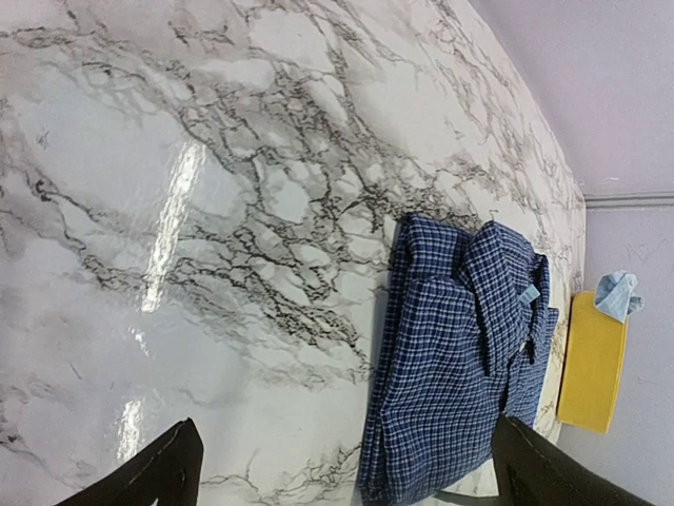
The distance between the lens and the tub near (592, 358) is 55.3 centimeters.
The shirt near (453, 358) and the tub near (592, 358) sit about 53.8 centimeters from each other.
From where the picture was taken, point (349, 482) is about 21.1 centimeters away.
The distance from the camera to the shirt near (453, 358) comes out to 22.4 centimeters.
